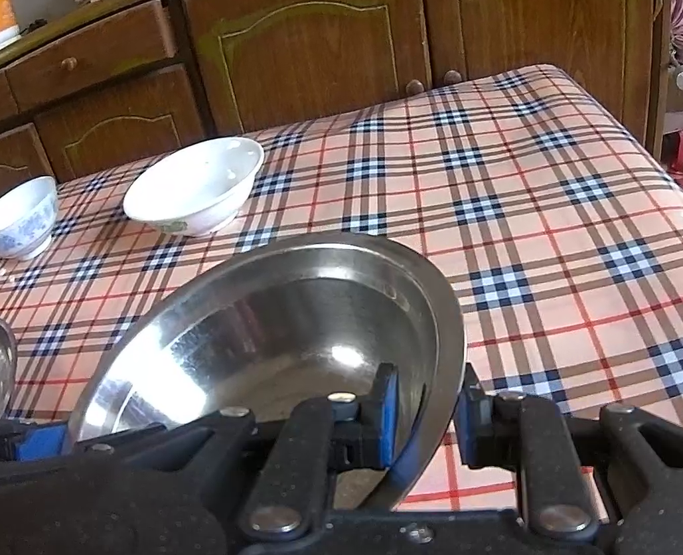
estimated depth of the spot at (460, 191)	44.5 cm.
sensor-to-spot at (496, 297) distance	33.3 cm.
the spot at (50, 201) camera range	51.8 cm.
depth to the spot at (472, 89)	63.4 cm.
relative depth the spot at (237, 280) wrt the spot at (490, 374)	-7.7 cm.
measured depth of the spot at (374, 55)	70.1 cm.
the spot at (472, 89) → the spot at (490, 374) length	48.2 cm.
